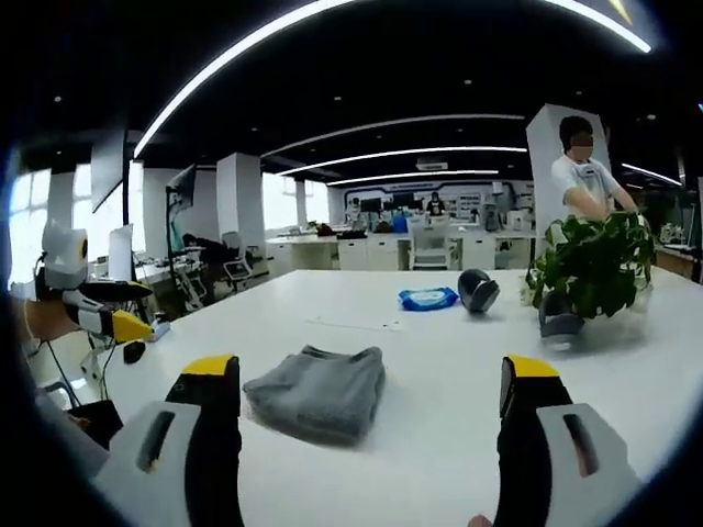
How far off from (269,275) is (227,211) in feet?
5.468

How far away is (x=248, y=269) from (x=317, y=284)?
8.043 ft

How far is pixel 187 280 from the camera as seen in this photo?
73.55 inches

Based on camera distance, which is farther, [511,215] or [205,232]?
[205,232]

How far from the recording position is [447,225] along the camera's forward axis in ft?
9.679

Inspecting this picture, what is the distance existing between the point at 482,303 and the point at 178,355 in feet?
2.637

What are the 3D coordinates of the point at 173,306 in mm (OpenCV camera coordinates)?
(-2143, 563, 1913)

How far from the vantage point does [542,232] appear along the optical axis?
2660 millimetres

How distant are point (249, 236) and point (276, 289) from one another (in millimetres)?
3958

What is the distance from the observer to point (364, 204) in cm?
548.3

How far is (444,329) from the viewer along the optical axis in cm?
53.3

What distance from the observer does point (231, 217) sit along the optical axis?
4120 millimetres

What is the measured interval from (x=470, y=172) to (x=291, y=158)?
4.589 meters

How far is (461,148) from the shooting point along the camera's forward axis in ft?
14.635

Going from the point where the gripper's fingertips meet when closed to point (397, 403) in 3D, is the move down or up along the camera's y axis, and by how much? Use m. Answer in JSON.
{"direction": "down", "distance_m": 0.173}

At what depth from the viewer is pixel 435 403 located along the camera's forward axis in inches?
11.59

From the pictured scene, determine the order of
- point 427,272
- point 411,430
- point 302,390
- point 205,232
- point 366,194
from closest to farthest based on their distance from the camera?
point 411,430, point 302,390, point 427,272, point 205,232, point 366,194

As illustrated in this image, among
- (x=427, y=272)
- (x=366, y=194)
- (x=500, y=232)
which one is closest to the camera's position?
(x=427, y=272)

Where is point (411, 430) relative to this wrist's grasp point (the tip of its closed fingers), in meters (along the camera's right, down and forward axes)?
(0.053, 0.182, 0.119)

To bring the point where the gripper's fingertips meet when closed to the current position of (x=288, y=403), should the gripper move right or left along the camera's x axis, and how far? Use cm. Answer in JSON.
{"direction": "left", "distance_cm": 11.9}

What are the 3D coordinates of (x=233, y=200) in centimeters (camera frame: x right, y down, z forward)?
(-261.2, -113.3, 404.1)

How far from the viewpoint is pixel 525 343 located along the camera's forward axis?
40.0 centimetres

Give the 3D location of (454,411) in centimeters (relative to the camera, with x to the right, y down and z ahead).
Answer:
(13.4, 22.9, 26.9)

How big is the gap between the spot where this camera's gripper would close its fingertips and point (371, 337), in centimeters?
42.5

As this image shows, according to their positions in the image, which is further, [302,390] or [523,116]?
[523,116]

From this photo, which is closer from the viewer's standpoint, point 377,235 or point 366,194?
point 377,235

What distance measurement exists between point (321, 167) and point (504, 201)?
189.20 inches
